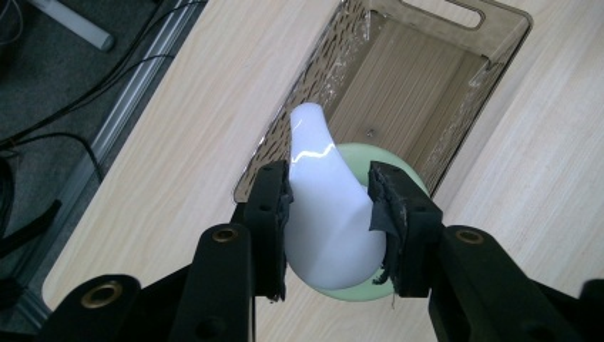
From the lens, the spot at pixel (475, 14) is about 293 mm away.
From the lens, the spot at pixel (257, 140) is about 369 mm away.
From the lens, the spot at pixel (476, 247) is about 67 mm away.
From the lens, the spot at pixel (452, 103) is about 327 mm away.
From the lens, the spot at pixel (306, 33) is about 367 mm away.
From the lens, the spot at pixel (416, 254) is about 78 mm away.
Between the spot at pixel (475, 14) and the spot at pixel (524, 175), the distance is 165 mm.
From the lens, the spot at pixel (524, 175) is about 306 mm away.
